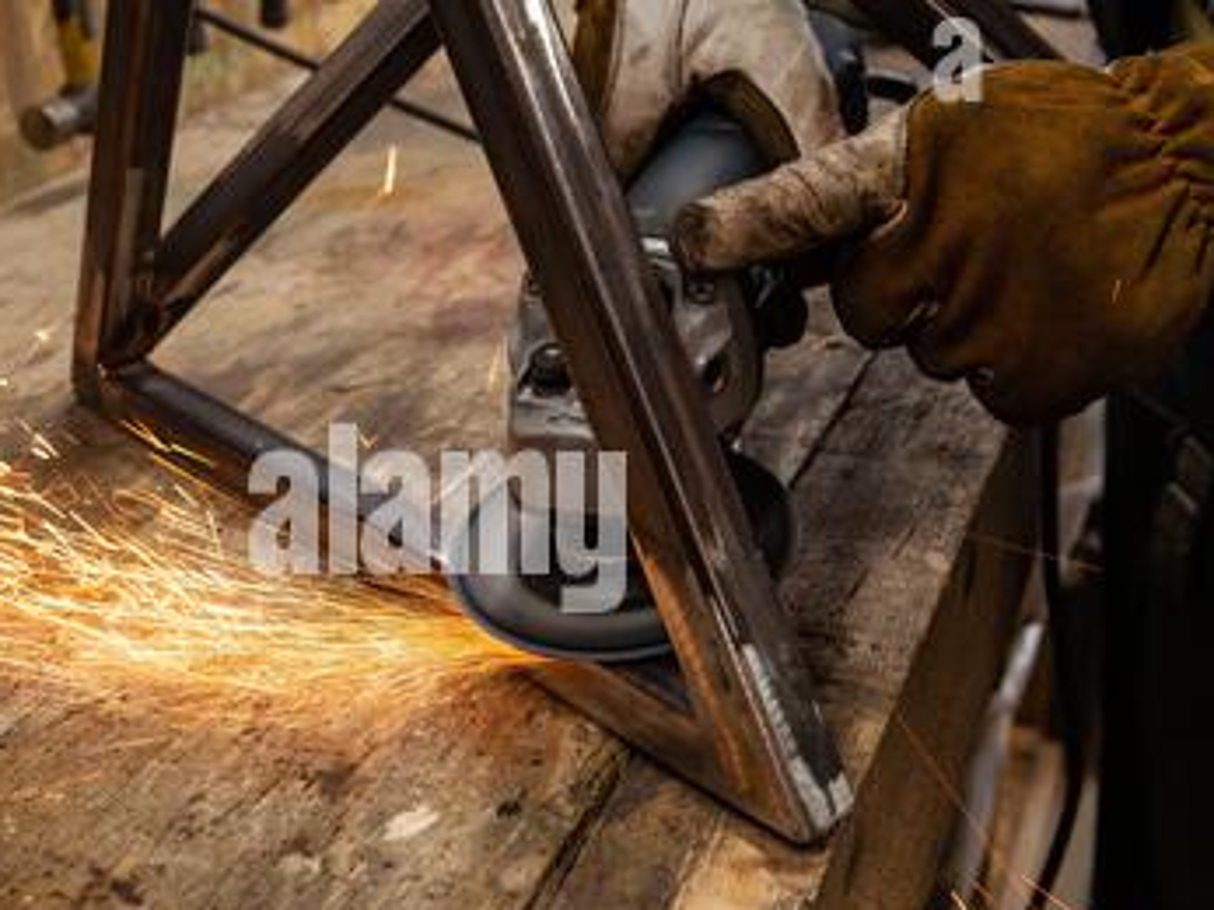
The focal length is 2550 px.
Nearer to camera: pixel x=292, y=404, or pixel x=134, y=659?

pixel x=134, y=659

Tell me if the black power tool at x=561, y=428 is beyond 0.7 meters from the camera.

yes

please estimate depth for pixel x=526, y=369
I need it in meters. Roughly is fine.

0.92

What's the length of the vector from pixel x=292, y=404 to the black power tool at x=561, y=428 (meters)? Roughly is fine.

0.34

